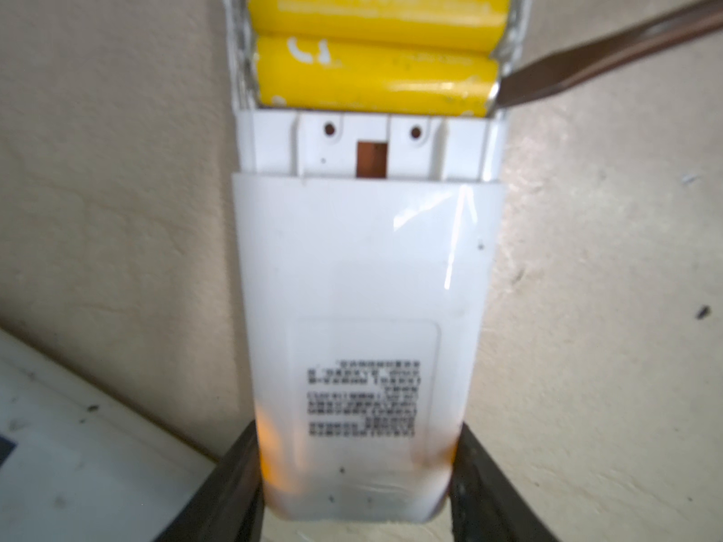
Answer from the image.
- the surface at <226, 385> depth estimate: 0.088 m
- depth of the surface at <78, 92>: 0.059 m
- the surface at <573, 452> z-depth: 0.103 m
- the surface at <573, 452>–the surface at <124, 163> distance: 0.149 m
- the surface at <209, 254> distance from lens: 0.073 m
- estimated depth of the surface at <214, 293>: 0.077 m
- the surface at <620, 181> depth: 0.070 m
